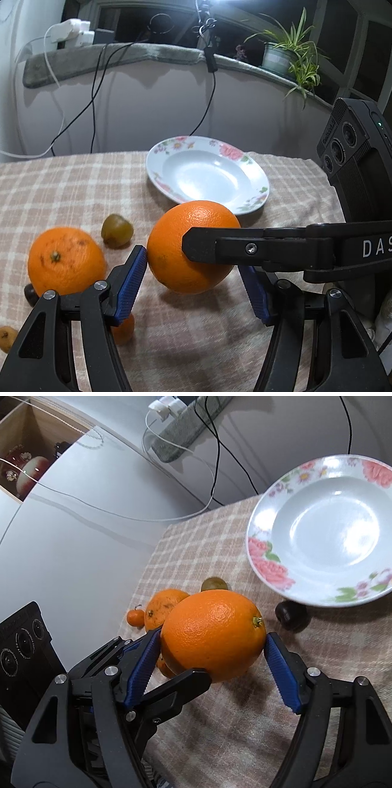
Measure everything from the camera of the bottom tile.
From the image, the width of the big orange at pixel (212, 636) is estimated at 6.3 centimetres.
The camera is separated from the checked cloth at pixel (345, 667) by 9.5 centimetres.
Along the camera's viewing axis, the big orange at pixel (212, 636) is 9.5 centimetres out.
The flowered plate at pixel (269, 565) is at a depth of 15.4 centimetres.
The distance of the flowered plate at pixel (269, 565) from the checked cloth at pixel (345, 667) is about 10.4 centimetres.
